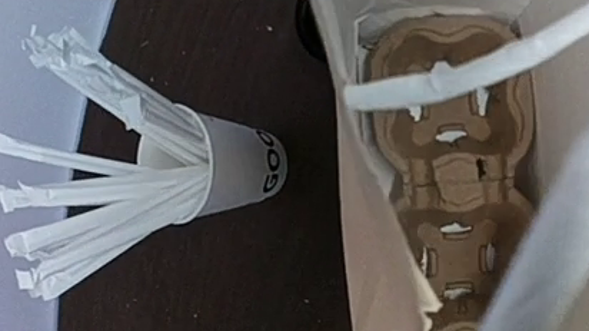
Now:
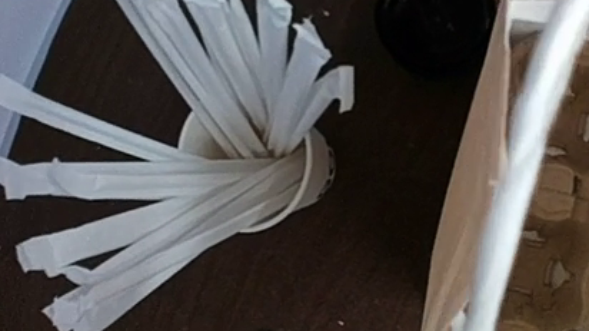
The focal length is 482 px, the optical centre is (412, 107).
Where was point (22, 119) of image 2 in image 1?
hidden
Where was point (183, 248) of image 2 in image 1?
[116, 237]
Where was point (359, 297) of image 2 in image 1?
[317, 276]
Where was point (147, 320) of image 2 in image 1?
[174, 306]
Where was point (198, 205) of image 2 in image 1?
[139, 205]
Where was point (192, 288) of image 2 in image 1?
[200, 276]
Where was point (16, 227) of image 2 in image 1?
hidden
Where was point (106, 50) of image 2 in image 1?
hidden
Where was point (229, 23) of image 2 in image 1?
[86, 77]
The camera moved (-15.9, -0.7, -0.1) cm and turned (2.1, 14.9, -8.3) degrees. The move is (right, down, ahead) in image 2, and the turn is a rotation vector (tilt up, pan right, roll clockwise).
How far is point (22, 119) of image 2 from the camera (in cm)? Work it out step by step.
In image 1: hidden, so can't triangulate
Depth ~ 41.2 cm
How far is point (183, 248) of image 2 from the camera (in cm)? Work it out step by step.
In image 1: (116, 237)
Lens distortion: too large to triangulate
Depth ~ 20.7 cm
